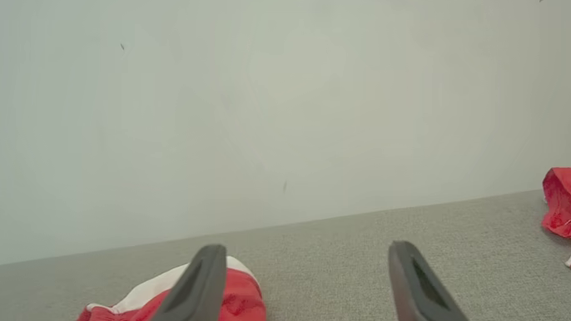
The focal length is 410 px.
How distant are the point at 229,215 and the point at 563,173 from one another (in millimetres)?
487

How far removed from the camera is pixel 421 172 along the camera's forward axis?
62.8 cm

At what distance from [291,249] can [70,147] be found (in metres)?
0.471

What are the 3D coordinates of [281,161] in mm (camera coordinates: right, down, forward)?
(-6, 2, 660)

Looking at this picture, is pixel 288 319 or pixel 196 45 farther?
pixel 196 45

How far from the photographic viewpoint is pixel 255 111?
651 mm

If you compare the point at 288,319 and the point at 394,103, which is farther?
the point at 394,103

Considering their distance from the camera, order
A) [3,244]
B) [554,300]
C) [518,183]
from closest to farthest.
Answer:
[554,300] < [518,183] < [3,244]

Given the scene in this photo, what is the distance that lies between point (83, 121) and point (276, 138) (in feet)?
1.004

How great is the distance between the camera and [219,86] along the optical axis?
25.61 inches

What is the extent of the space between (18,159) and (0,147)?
0.033 meters

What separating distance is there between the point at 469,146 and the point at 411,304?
0.584 meters

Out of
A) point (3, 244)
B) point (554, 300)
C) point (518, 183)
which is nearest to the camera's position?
point (554, 300)

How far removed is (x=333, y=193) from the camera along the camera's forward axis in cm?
65.8

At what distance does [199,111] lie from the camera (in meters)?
0.663

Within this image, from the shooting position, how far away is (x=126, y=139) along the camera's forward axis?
68.9 cm

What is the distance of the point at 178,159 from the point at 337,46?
11.78 inches

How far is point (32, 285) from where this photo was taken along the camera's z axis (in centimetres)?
41.5

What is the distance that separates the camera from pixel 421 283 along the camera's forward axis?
0.293 feet

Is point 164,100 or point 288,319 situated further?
point 164,100

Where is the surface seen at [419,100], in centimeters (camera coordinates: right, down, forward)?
(19.4, -8.7, 60.8)

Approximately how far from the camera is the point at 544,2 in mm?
558

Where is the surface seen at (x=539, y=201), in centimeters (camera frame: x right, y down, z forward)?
(27.4, 4.1, 42.1)
